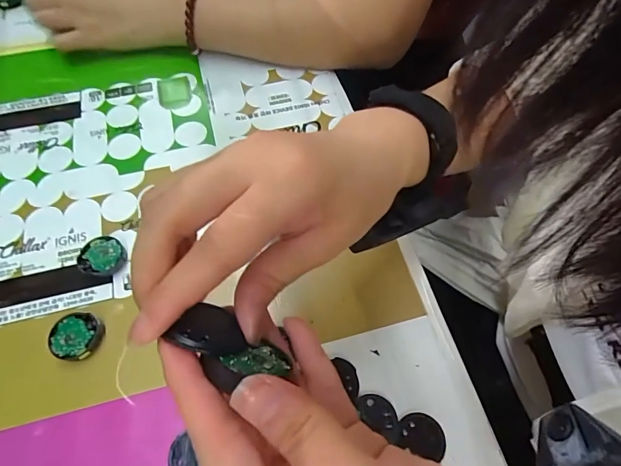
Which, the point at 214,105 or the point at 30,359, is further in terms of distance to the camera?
the point at 214,105

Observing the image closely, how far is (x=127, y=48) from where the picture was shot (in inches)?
15.42

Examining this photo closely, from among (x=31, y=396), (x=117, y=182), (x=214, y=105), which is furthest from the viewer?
(x=214, y=105)

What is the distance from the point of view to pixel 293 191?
134mm

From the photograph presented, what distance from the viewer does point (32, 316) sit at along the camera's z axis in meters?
0.279

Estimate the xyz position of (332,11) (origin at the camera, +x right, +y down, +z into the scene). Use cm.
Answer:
(1.9, -19.9, 36.5)

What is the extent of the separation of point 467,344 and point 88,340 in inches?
10.81

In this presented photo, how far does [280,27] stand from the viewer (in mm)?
372

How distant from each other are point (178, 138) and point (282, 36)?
135 mm

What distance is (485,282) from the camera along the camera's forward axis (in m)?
0.335

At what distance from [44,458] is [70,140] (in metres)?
0.246

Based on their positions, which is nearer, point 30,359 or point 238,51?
point 30,359

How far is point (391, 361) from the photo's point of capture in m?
0.265

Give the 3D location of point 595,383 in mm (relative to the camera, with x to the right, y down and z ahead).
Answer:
(160, 84, 229)

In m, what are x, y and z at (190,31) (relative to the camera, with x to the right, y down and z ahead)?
(-0.109, -0.183, 0.371)

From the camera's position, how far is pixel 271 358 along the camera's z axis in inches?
5.69

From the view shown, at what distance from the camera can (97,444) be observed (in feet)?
0.803

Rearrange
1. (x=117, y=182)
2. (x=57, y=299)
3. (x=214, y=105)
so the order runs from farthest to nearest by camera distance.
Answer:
(x=214, y=105)
(x=117, y=182)
(x=57, y=299)

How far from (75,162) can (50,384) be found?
179 millimetres

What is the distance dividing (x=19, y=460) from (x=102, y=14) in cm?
35.8

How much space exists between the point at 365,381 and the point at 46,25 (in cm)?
42.9

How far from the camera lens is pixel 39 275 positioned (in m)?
0.294

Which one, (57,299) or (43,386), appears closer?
(43,386)
